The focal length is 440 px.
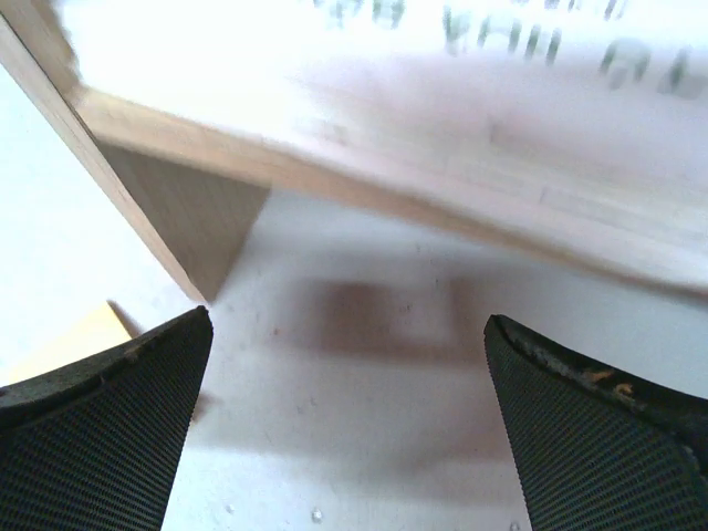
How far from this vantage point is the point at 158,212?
0.148 metres

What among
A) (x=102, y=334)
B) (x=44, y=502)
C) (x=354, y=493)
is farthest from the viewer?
(x=102, y=334)

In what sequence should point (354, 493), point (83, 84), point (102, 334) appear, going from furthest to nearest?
point (102, 334)
point (354, 493)
point (83, 84)

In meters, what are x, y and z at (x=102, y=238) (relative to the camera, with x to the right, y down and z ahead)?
(-0.130, -0.017, 0.226)

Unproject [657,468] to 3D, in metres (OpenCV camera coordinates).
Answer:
(0.047, 0.030, 0.067)

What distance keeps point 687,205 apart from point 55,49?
0.128 m

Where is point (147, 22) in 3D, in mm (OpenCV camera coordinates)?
(-43, -51, 90)

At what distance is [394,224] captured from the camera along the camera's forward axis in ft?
0.766

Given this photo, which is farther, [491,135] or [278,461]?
[278,461]

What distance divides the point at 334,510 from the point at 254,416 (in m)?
0.050

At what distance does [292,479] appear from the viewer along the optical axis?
17.7 cm

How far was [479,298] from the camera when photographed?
0.215 metres

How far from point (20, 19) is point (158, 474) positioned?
0.105 meters

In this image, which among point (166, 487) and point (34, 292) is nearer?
point (166, 487)

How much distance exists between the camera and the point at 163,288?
0.701 feet

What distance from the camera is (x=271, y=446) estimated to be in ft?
0.597

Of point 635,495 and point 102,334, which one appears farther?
point 102,334

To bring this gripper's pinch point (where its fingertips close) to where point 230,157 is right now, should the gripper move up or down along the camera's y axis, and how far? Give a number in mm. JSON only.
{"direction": "up", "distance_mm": 43}

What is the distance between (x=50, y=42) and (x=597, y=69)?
0.113 m

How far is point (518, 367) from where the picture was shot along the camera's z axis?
0.400 feet

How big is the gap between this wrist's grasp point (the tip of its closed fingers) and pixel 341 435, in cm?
6.3

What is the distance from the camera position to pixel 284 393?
7.56 inches

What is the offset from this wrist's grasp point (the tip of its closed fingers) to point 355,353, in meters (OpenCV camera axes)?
(0.003, 0.021, 0.051)

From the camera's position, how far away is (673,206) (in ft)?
0.241

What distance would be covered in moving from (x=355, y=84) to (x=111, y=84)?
0.056 m

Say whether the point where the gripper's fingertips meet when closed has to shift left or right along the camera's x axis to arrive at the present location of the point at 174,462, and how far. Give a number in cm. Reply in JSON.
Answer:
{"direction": "left", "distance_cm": 4.8}

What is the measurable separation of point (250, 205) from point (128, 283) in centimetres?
7.1
